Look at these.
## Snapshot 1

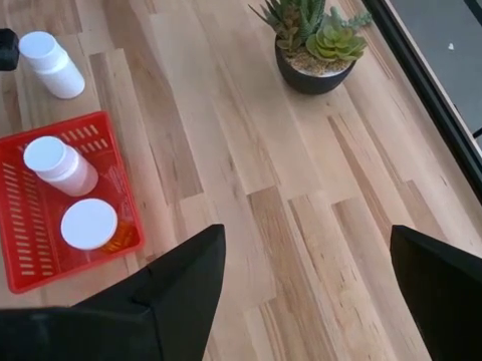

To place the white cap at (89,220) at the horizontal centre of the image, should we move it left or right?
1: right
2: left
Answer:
1: right
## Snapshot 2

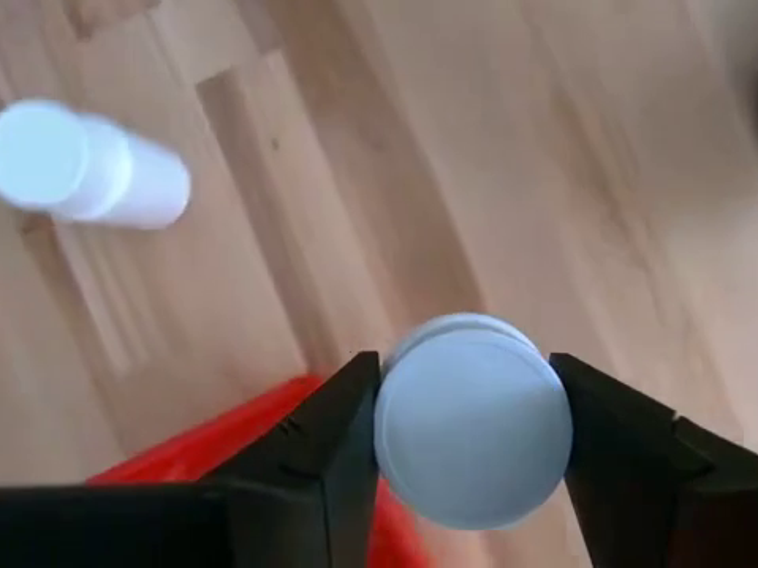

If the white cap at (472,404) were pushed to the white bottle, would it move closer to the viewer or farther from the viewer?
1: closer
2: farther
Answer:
2: farther
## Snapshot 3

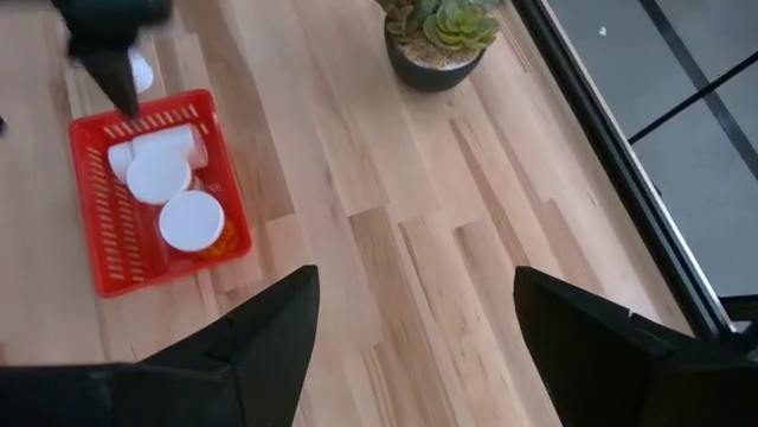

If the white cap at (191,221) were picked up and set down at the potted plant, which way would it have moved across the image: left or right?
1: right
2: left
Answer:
1: right
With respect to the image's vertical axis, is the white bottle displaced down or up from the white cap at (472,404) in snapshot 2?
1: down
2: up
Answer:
2: up
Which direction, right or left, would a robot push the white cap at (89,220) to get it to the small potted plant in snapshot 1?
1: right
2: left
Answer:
1: right
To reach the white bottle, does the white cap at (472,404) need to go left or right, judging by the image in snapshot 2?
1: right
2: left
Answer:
2: left
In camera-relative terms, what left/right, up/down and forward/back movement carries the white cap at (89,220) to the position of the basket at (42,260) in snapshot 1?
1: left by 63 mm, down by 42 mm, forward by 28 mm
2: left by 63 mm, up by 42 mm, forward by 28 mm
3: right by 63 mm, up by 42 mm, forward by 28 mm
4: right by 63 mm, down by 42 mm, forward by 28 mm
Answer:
1: left by 63 mm, down by 42 mm, forward by 28 mm
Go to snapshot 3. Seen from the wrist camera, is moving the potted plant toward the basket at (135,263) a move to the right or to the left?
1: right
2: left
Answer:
2: left
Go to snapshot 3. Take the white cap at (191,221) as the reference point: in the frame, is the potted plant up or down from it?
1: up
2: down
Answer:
1: up
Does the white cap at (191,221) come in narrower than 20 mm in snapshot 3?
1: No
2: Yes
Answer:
1: No
